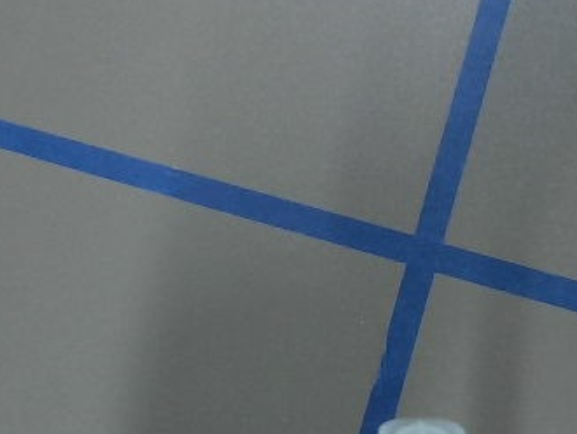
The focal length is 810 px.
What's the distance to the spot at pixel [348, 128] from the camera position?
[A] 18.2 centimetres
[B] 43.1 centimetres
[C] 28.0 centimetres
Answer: C
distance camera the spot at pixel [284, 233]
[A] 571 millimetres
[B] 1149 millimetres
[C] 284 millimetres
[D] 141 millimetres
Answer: C
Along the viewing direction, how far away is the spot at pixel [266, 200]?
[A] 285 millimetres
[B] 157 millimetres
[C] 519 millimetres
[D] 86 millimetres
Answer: A
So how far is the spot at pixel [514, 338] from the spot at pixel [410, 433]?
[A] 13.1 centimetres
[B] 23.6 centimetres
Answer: A
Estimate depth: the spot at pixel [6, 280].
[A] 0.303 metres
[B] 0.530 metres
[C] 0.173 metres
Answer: A
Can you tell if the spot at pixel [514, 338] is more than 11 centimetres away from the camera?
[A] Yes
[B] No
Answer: A
